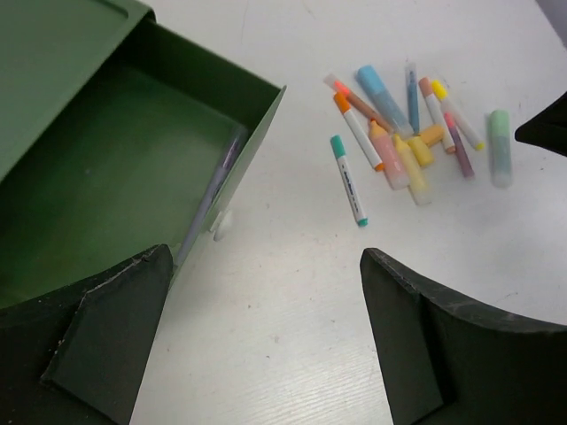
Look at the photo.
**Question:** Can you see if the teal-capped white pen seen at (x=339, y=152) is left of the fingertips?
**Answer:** no

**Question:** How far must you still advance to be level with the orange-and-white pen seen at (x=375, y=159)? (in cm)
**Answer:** around 26.0 centimetres

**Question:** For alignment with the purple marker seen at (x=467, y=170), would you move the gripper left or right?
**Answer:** right

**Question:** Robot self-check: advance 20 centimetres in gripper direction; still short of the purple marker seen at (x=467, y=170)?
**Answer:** yes

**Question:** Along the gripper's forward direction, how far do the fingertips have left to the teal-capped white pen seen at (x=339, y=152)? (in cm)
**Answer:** around 26.4 centimetres

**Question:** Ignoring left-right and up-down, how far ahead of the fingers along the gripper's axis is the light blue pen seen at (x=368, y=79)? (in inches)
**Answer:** around 14.6 inches

